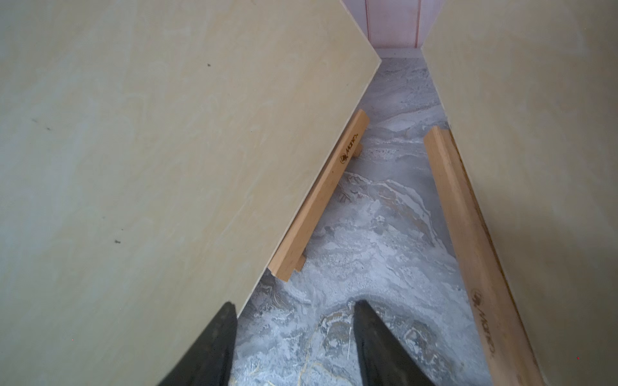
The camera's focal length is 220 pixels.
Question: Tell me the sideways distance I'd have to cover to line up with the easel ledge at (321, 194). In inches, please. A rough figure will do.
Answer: right 1 inch

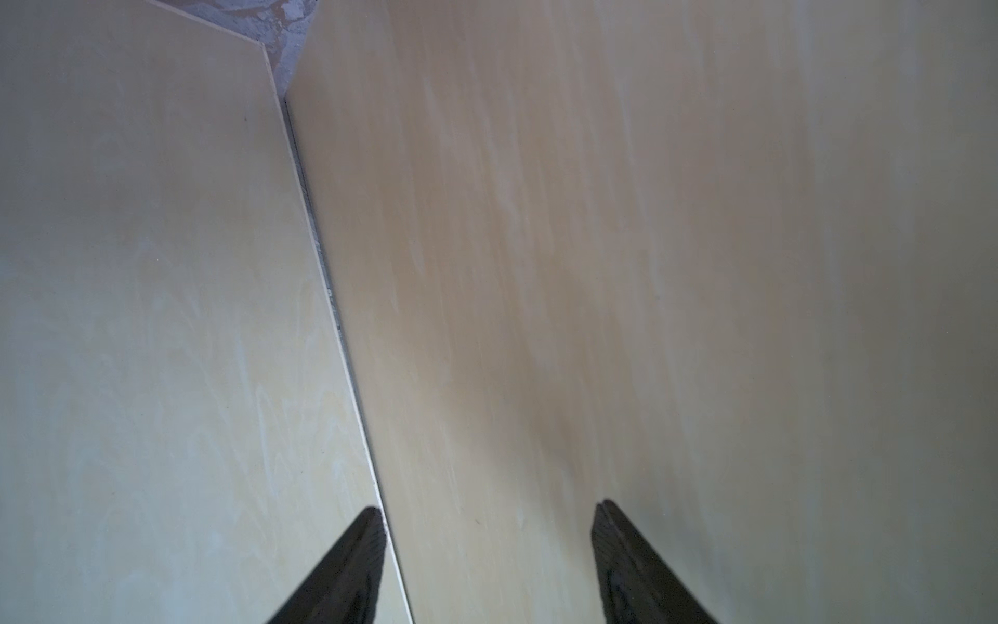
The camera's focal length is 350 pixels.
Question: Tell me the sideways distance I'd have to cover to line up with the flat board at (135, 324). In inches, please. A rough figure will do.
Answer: left 8 inches

